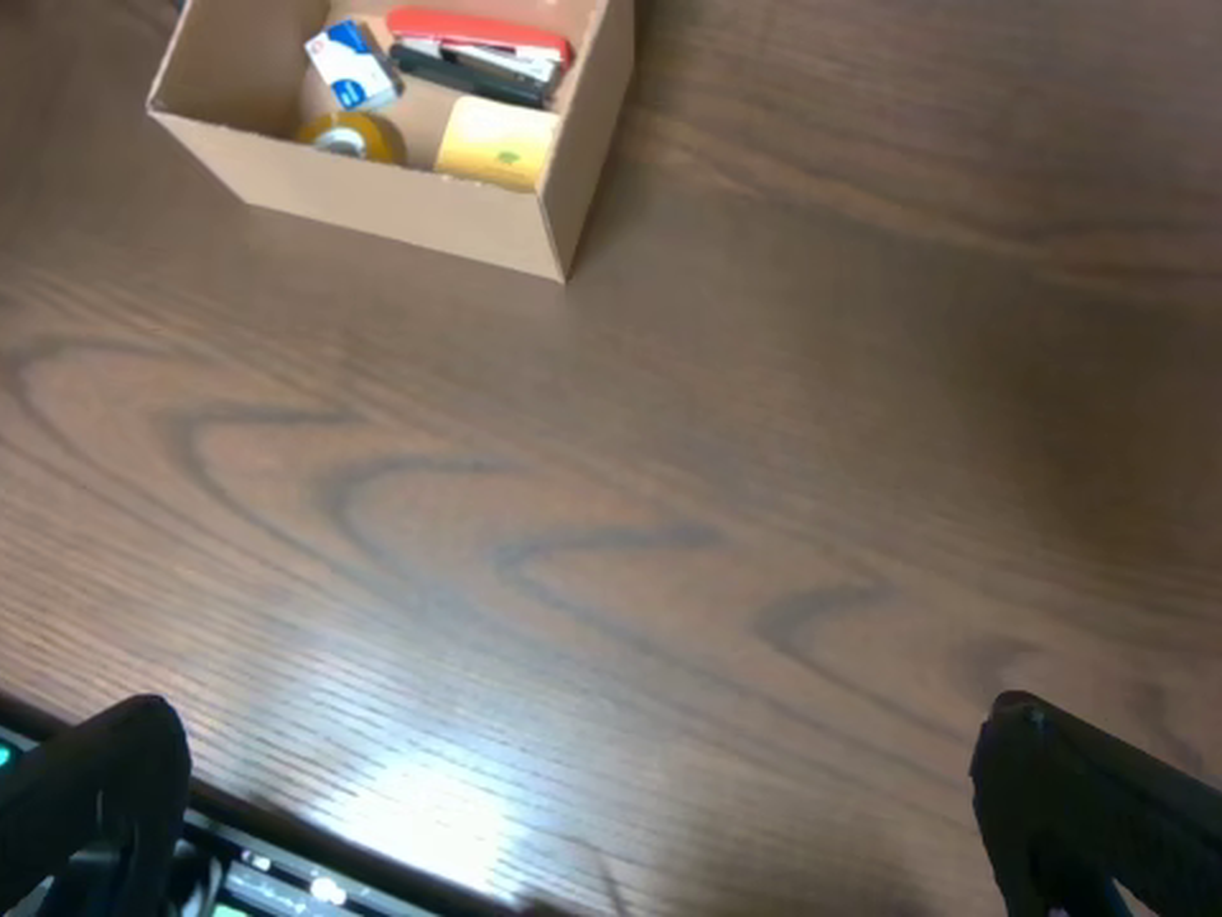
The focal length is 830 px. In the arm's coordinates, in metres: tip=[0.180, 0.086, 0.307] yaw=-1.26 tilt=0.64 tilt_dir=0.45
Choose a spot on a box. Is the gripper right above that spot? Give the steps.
Box: pixel (238, 90)
Where the gripper would land: (633, 655)
Error right in the picture ≈ -0.200 m
Error up in the picture ≈ 0.284 m
Picture right, in the arm's axes = (cos(yaw), sin(yaw)) = (cos(-1.26), sin(-1.26)) = (0.306, -0.952)
Picture up, in the arm's axes = (-sin(yaw), cos(yaw)) = (0.952, 0.306)
Move = error right · picture right + error up · picture up = -0.200 · (0.306, -0.952) + 0.284 · (0.952, 0.306) = (0.209, 0.277) m
Target = tip + move = (0.180, 0.086) + (0.209, 0.277) = (0.389, 0.363) m
Length of the move = √(0.209² + 0.277²) = 0.347 m
Lined up (within 0.02 m)? 0.347 ≥ 0.02, so no
